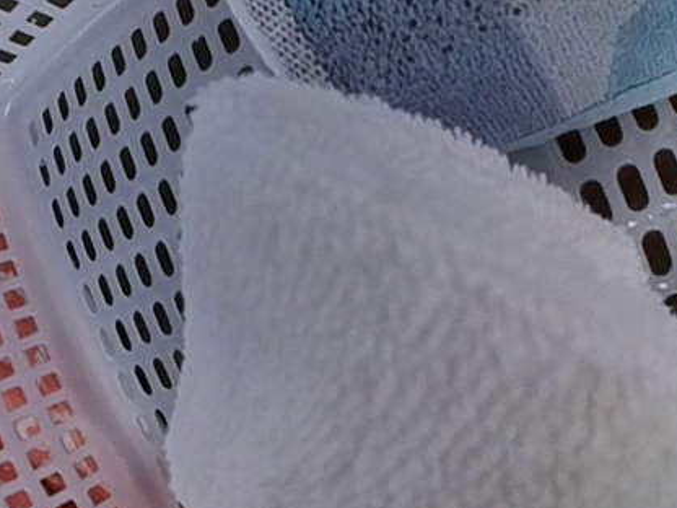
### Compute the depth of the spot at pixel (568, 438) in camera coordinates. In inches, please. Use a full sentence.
Relative to the camera, the spot at pixel (568, 438) sits at a depth of 2.0 in.

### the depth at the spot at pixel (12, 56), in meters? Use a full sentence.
The spot at pixel (12, 56) is at a depth of 0.176 m.

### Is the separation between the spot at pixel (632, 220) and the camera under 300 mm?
yes

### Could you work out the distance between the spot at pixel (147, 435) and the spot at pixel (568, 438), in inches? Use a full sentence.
A straight line from the spot at pixel (147, 435) to the spot at pixel (568, 438) would be 6.7 in long.

